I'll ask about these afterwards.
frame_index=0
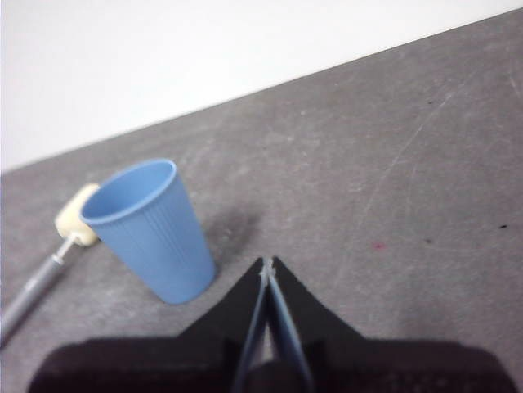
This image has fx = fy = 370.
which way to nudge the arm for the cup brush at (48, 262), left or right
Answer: left
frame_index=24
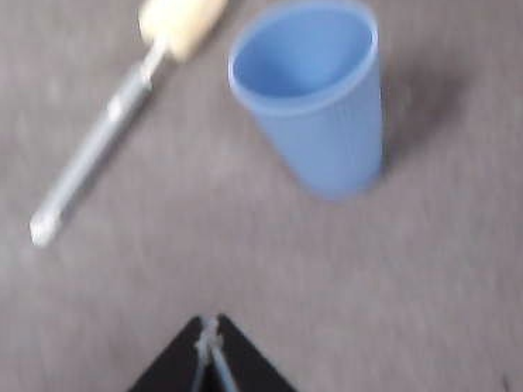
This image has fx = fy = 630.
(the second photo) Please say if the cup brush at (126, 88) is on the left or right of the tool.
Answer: left
